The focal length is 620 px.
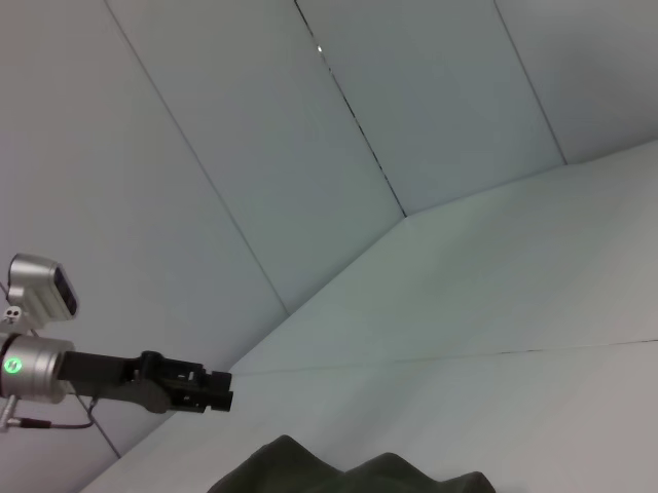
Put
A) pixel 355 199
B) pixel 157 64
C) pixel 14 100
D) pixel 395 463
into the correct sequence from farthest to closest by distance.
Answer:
pixel 355 199, pixel 157 64, pixel 14 100, pixel 395 463

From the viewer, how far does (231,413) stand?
0.861 meters

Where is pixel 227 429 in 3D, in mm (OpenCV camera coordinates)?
(-140, 236, 816)

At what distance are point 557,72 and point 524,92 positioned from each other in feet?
0.226

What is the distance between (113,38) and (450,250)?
0.675 m

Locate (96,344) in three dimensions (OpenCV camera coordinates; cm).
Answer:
(-36.6, 14.7, 96.3)

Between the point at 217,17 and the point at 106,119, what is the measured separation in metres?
0.315

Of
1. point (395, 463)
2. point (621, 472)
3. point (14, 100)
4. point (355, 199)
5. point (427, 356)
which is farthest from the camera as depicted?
point (355, 199)

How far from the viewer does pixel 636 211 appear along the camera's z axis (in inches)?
30.76

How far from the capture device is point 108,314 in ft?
3.227

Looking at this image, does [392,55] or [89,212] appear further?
[392,55]

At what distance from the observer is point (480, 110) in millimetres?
1163

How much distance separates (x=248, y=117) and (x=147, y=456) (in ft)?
2.126

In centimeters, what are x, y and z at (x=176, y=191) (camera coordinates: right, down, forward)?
(-27.9, -10.1, 109.8)

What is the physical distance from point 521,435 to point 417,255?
24.43 inches

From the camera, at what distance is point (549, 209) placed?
3.148 feet

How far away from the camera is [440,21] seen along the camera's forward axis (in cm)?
112.6

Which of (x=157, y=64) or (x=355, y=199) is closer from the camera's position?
(x=157, y=64)

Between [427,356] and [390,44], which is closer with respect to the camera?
[427,356]

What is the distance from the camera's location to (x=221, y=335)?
1.102 metres

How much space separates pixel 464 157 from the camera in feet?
4.074

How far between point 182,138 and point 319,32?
0.400m

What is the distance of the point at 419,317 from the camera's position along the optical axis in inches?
32.53
